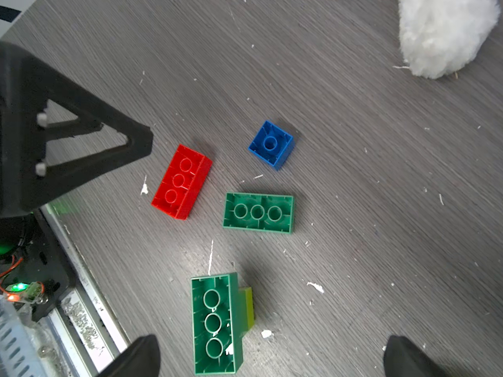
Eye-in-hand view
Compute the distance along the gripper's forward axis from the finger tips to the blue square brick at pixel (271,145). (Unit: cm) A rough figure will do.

19 cm.

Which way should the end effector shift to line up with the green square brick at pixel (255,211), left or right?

Left.

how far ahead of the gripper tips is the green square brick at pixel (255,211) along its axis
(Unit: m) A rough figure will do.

0.15 m.

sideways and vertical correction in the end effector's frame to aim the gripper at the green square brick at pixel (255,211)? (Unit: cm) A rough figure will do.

Left: 2 cm; down: 3 cm.

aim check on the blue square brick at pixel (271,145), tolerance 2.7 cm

Yep.

